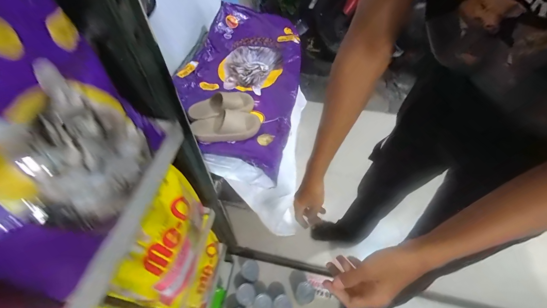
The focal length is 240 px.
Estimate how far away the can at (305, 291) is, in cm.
98.8
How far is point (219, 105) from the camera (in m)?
0.896
